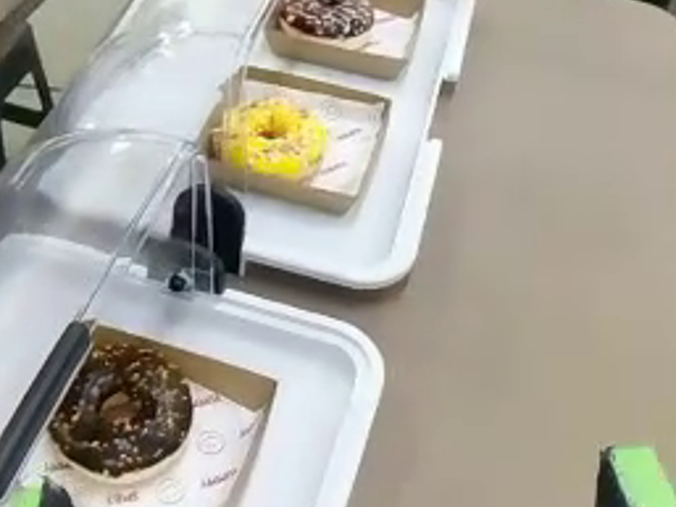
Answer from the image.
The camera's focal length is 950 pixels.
depth to point [395, 164]: 81 cm
farther item, point [209, 442] vs point [372, 313]: point [372, 313]
camera depth of point [322, 384]: 65 cm
distance from camera to point [159, 274]: 66 cm
point [414, 271] to point [372, 313] straight line: 6 cm
viewer distance to point [414, 271]: 74 cm
